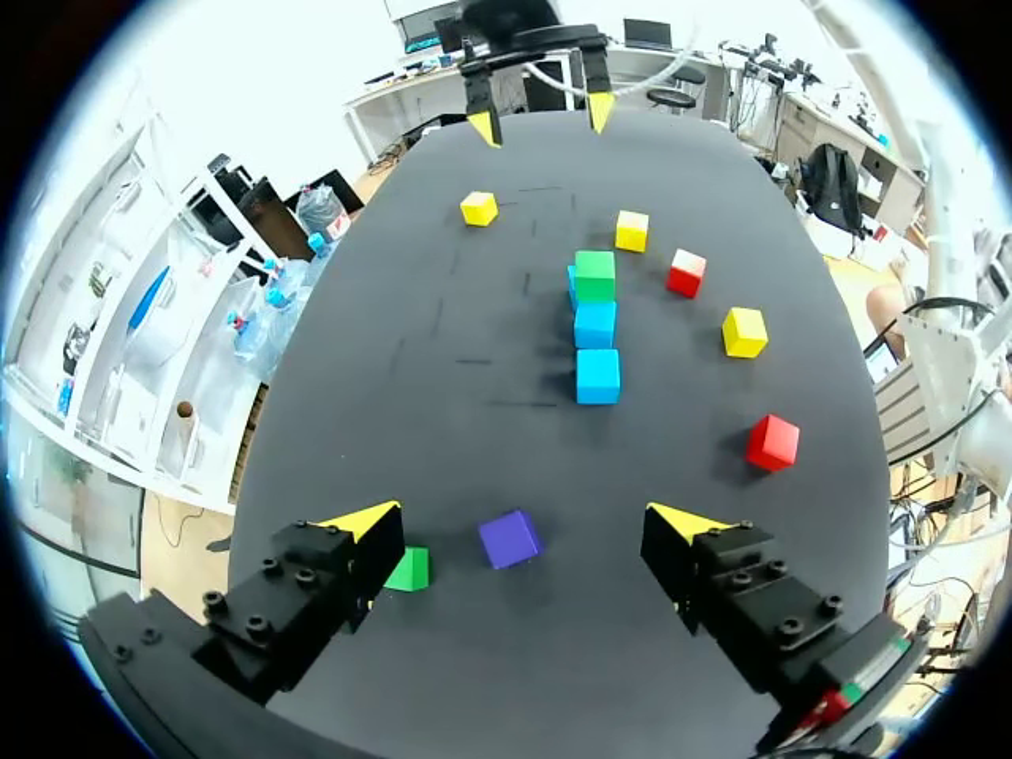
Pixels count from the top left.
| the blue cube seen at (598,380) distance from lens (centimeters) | 22.4 |
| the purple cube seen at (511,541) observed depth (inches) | 7.4 |
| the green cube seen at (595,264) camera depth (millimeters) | 232 |
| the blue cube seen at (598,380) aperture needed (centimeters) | 2.9 |
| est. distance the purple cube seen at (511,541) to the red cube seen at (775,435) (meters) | 0.194 |
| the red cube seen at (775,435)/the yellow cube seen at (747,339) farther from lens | yellow cube |
